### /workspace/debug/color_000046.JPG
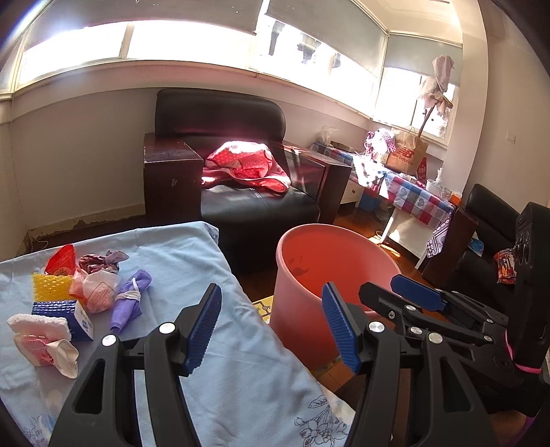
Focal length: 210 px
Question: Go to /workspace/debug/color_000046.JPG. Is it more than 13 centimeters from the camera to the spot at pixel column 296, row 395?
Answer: Yep.

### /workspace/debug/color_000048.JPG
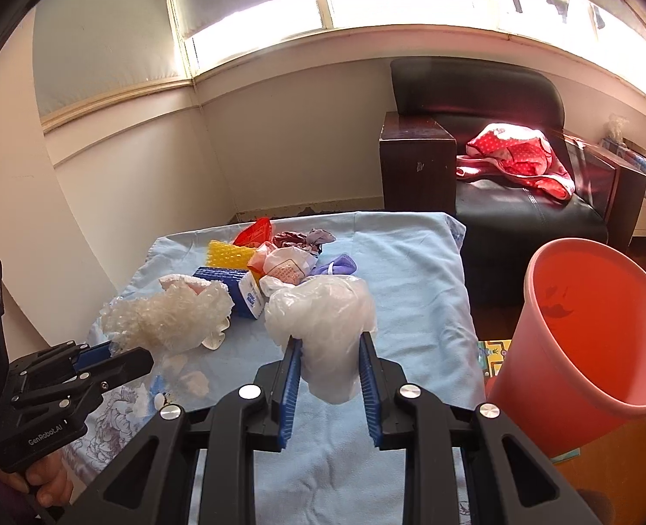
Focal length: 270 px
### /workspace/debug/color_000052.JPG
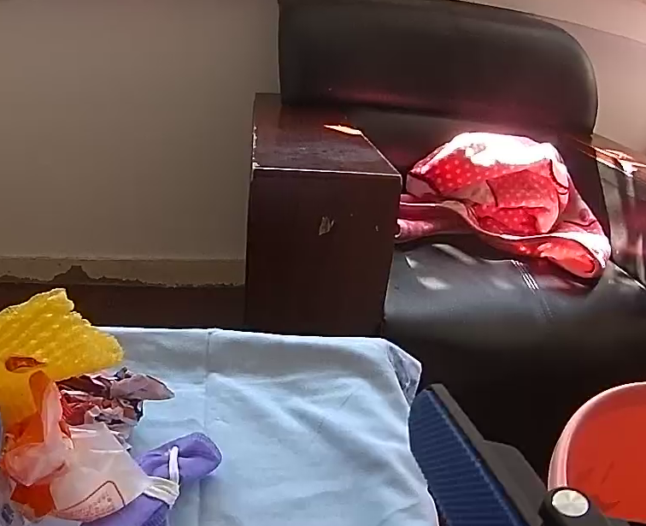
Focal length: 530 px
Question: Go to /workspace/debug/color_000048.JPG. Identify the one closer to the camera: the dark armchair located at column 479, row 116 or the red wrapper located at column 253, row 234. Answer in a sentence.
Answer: The red wrapper is closest.

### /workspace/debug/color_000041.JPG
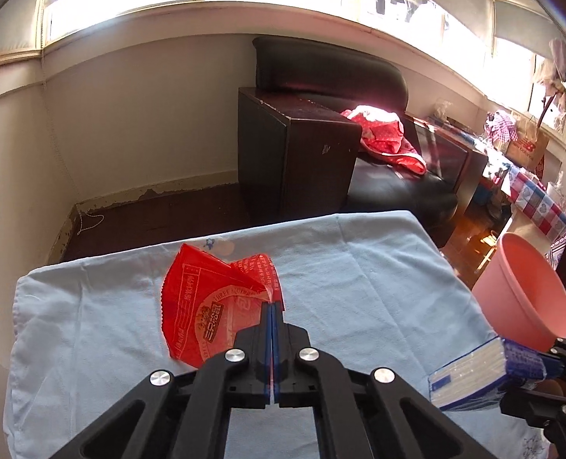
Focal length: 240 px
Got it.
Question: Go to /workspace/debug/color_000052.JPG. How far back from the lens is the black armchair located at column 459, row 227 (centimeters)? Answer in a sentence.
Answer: That's 91 centimeters.

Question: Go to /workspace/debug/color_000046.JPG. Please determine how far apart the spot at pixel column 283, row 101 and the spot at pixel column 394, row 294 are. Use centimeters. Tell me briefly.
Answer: Close to 156 centimeters.

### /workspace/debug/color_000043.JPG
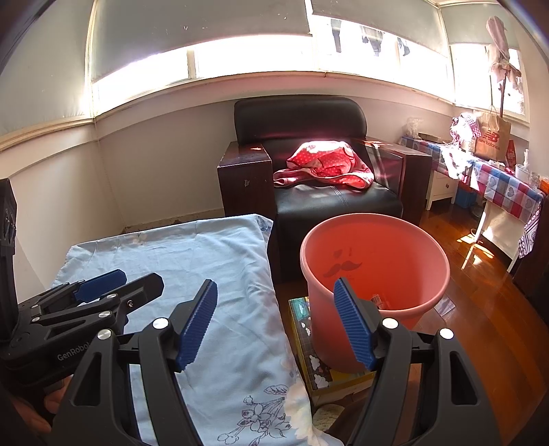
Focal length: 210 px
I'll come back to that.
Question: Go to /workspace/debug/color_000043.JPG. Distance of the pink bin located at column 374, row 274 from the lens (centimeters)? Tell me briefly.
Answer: About 39 centimeters.

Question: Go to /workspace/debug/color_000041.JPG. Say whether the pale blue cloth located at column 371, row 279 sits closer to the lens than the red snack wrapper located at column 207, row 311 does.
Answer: Nope.

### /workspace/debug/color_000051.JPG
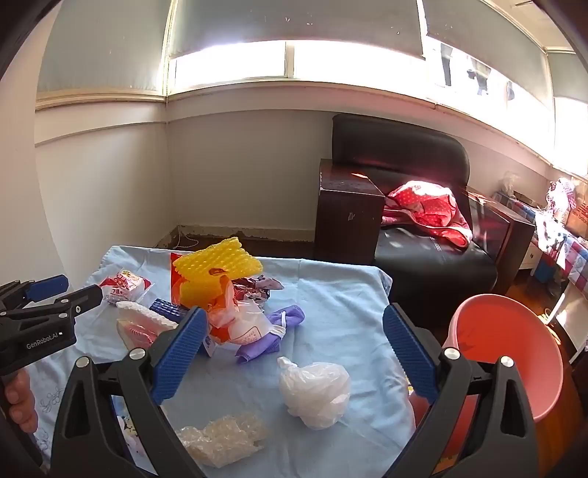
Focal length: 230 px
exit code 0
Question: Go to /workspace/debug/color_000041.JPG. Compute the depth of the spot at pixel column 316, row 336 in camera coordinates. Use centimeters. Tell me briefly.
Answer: About 18 centimeters from the camera.

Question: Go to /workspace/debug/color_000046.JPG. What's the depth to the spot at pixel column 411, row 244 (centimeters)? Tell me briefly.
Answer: Somewhere near 131 centimeters.

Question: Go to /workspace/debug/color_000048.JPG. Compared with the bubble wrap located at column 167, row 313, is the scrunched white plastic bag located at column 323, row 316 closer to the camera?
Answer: Yep.

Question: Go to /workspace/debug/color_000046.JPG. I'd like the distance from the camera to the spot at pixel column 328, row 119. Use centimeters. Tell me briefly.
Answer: About 170 centimeters.

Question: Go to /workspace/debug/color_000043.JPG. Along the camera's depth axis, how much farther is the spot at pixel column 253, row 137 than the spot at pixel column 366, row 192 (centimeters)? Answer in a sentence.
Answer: The spot at pixel column 253, row 137 sits 25 centimeters further back.

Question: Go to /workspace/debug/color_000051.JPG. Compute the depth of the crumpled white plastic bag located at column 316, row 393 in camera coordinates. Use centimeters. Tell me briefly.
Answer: Depth: 15 centimeters.

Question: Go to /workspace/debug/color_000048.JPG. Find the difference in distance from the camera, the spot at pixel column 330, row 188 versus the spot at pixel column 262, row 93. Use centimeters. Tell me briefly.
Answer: Just about 32 centimeters.

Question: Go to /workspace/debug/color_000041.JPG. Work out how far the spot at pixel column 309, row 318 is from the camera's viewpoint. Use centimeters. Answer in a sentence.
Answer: It's roughly 19 centimeters from the lens.

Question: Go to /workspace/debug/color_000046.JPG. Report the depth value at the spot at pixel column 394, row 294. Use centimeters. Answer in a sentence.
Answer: I'd estimate 13 centimeters.

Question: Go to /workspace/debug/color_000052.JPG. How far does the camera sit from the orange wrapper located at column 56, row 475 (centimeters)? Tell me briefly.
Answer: Close to 19 centimeters.

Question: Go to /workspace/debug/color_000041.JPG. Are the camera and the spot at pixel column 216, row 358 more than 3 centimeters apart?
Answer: Yep.

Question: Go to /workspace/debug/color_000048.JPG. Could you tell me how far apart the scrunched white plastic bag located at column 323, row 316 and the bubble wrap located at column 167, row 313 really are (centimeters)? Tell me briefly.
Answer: About 10 centimeters apart.

